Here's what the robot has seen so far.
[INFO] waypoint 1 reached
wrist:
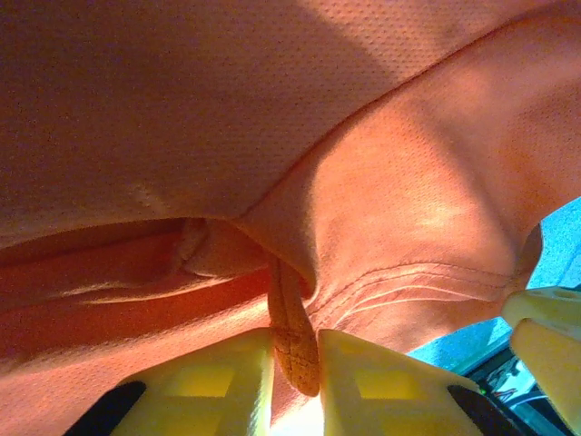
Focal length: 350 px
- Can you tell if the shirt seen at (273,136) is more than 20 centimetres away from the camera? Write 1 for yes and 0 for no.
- 0
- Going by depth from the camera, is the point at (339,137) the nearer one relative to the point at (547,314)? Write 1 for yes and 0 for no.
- 1
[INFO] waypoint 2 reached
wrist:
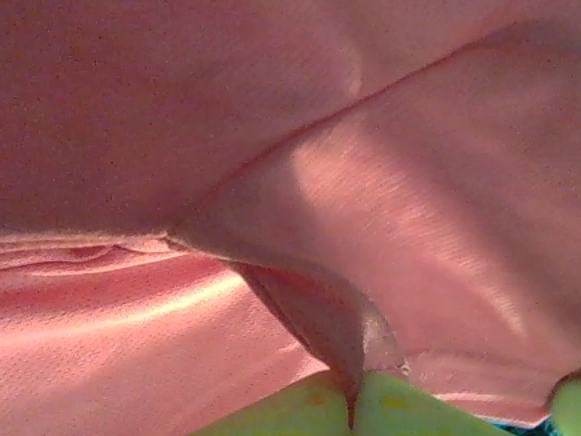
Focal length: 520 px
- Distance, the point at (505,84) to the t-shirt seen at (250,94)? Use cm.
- about 9.5 centimetres
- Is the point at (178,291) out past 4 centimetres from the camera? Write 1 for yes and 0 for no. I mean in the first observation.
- 1
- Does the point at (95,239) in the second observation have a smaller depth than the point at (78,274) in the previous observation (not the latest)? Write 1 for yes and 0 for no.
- 0
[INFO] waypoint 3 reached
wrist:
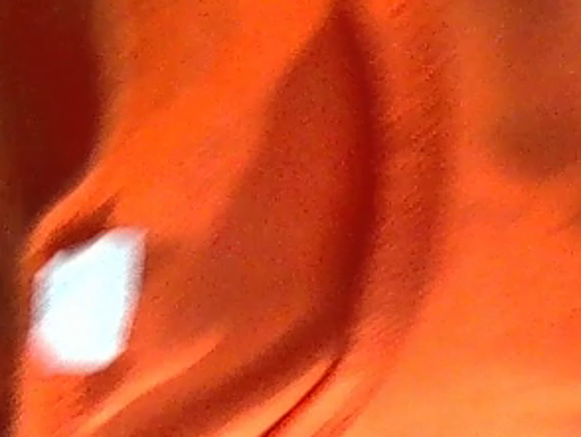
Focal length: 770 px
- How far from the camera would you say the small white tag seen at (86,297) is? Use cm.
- about 13.9 centimetres
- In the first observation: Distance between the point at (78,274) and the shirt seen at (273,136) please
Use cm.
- about 5.2 centimetres
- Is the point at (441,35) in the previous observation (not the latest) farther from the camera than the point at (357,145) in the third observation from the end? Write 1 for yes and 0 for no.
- 1
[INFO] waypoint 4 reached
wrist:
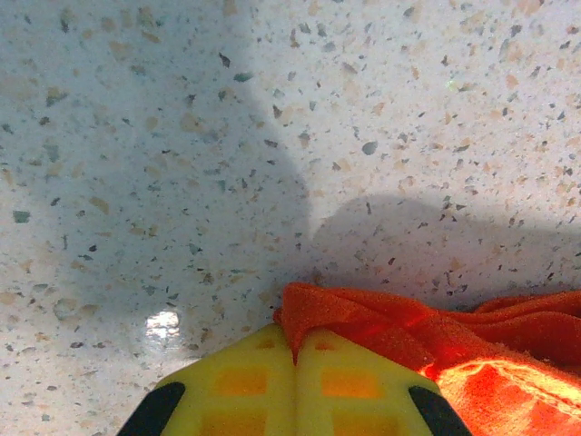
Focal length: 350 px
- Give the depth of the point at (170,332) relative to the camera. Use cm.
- about 8.7 centimetres
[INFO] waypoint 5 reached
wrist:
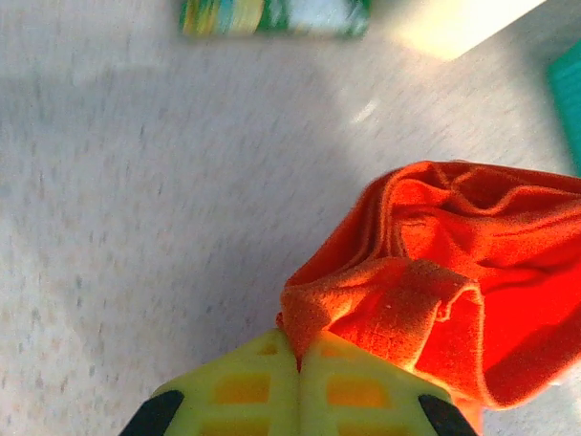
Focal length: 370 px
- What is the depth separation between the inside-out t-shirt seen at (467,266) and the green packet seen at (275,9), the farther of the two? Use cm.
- about 14.9 centimetres
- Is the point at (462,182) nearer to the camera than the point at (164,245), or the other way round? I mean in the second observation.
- the point at (164,245)
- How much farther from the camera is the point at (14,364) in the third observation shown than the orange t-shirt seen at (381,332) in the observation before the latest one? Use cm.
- 6.9 centimetres
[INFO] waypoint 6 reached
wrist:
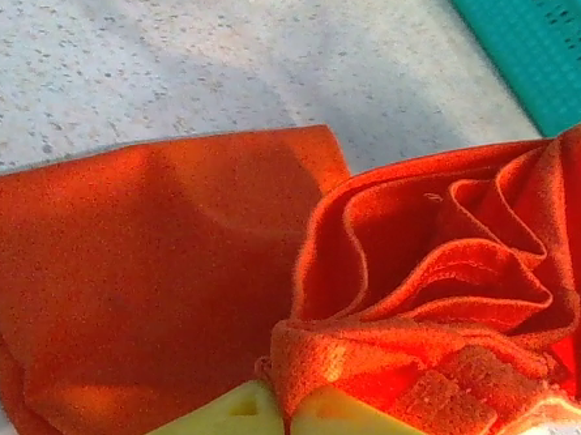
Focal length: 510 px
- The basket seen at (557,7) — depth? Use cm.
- about 48.7 centimetres
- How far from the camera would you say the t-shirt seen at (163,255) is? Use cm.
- about 24.1 centimetres
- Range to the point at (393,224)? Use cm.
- about 15.2 centimetres
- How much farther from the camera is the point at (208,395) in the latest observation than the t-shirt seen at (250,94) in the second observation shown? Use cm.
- 7.2 centimetres
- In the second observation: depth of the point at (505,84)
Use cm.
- about 17.7 centimetres
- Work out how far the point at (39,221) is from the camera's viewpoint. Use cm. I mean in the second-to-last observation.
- about 21.6 centimetres
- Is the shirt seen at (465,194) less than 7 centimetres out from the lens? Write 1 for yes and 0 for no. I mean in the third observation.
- 0
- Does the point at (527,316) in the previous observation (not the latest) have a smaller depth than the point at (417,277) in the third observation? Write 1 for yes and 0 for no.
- 1
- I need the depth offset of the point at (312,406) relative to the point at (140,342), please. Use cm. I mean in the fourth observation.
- about -3.0 centimetres
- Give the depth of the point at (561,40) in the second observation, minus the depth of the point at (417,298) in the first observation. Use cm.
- 3.8 centimetres
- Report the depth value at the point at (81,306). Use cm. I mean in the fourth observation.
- about 8.0 centimetres
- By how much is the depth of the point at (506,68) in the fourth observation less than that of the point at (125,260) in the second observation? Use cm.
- 6.1 centimetres
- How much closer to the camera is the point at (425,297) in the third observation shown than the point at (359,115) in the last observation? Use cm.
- 22.2 centimetres
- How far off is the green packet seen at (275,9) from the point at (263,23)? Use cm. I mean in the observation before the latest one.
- about 1.5 centimetres
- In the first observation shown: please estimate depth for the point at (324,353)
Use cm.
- about 7.7 centimetres
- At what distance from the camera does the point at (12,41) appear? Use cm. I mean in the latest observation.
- about 25.7 centimetres
